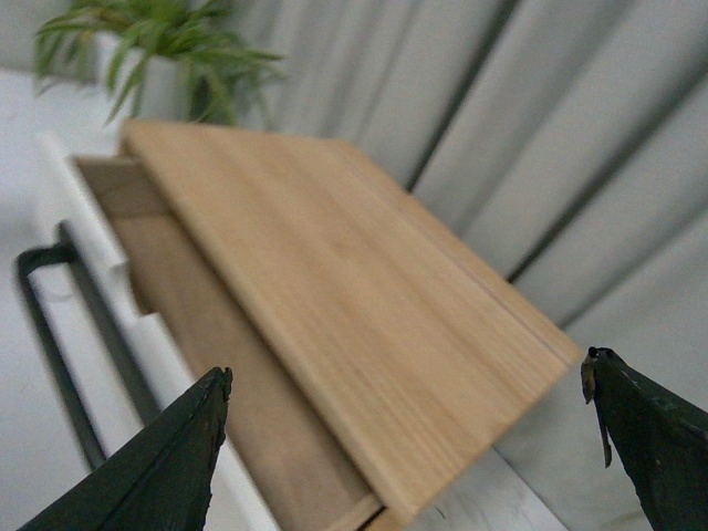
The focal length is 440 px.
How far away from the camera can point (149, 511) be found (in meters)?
0.068

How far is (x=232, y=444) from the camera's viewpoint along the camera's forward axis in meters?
0.268

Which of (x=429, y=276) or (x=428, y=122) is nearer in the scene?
(x=429, y=276)

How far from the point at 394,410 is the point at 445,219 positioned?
30.6 centimetres

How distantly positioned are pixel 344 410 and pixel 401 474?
4.0cm

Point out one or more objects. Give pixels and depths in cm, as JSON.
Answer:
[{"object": "drawer", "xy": [77, 211], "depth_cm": 26.9}]

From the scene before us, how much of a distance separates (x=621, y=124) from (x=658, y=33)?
65mm

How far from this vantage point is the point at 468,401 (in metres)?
0.269

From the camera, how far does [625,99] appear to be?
34.5cm

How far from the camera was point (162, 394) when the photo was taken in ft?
0.739

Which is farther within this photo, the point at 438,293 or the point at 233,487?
the point at 438,293

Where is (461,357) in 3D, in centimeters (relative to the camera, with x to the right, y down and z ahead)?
(7.3, 6.0, 30.1)

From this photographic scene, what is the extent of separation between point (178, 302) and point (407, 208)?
25.3 centimetres

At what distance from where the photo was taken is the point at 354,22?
0.538m

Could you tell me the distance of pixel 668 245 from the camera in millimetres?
356

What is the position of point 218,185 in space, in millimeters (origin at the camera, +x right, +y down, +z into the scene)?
(-104, -65, 335)

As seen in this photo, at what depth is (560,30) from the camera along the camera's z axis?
37.0 centimetres

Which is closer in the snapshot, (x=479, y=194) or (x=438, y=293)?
(x=438, y=293)
